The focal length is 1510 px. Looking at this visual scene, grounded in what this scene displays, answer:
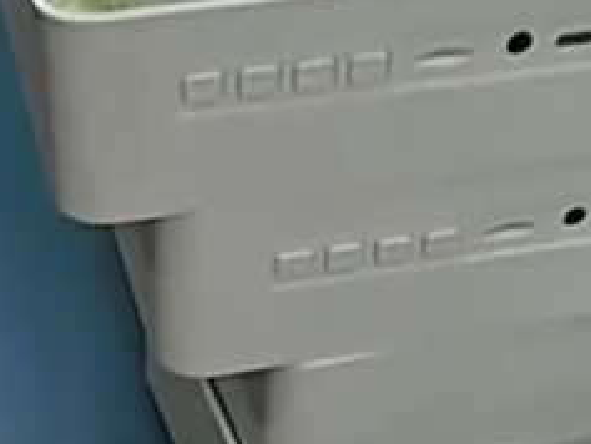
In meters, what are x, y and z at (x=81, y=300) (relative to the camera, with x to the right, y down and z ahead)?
(-0.067, 0.025, 0.466)

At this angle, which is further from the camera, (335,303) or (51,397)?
(51,397)

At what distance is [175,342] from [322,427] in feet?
0.163

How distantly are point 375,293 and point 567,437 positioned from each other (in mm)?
90

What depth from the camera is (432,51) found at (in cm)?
29.8

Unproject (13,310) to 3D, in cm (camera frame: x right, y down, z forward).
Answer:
(-8.8, 2.8, 46.4)

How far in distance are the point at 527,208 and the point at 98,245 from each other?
0.172 meters

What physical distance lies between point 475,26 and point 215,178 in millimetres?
59

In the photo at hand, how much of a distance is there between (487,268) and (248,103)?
3.03 inches

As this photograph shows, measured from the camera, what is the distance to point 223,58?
28.0 centimetres

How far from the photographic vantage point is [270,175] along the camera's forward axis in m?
0.304

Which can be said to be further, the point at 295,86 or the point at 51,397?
the point at 51,397

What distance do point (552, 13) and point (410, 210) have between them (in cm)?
5.1

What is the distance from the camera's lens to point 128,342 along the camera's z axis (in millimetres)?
458

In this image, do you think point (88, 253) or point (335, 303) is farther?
point (88, 253)

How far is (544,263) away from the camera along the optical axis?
34.4cm

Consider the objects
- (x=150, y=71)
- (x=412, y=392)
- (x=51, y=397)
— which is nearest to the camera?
(x=150, y=71)

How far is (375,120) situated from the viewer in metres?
0.304

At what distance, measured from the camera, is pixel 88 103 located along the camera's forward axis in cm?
28.2

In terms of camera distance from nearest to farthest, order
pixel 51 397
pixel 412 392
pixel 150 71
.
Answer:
pixel 150 71 → pixel 412 392 → pixel 51 397

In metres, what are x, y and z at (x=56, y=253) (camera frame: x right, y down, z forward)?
(-0.075, 0.010, 0.467)

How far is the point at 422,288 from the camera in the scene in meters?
0.337

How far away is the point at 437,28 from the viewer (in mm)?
294
